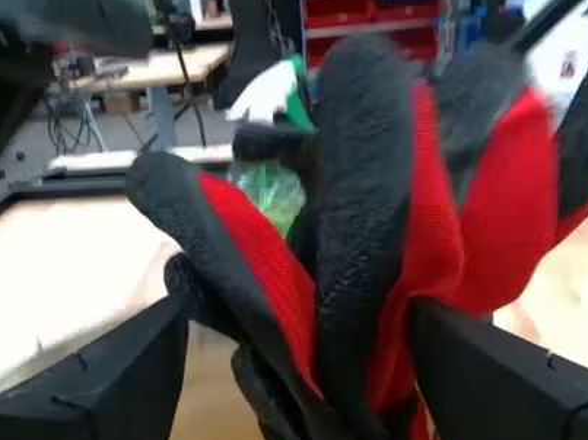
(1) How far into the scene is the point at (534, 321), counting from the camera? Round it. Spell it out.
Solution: fourteen inches
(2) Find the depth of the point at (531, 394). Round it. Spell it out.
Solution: three inches
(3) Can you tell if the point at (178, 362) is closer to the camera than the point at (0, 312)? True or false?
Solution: true
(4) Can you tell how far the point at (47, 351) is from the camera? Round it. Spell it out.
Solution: fourteen inches
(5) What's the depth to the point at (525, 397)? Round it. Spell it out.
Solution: three inches
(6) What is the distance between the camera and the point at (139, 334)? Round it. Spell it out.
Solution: three inches
